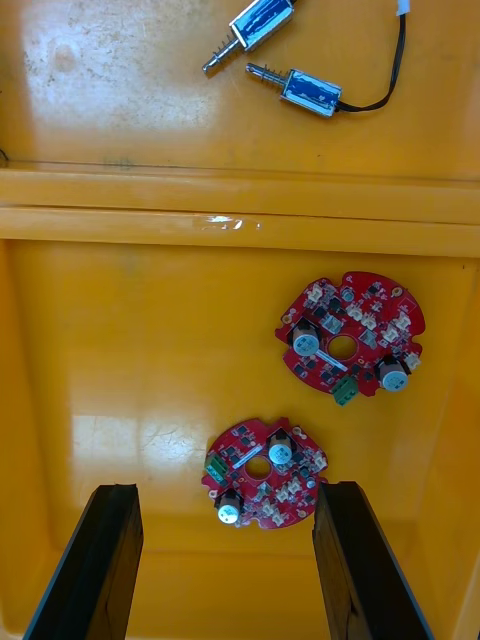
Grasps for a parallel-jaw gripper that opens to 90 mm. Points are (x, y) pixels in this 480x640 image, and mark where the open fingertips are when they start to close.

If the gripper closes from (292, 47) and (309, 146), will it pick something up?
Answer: Yes

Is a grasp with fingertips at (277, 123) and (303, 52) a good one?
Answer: Yes

